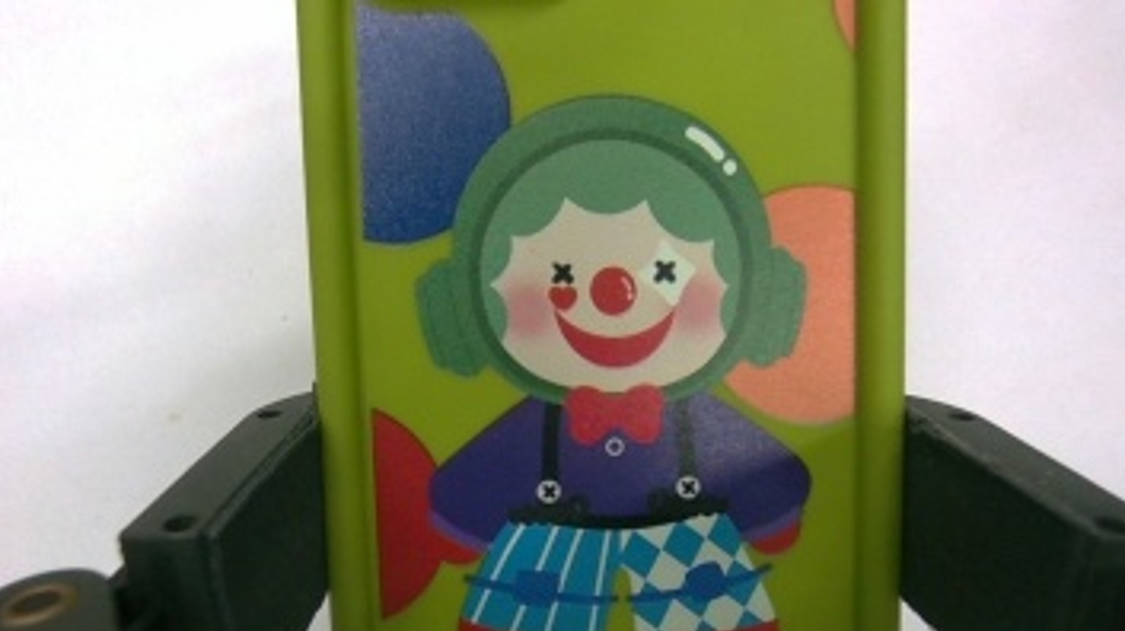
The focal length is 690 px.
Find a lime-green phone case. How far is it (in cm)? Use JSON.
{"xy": [607, 218], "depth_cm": 7.6}
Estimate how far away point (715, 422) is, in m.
0.08
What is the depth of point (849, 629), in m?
0.08
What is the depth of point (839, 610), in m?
0.08
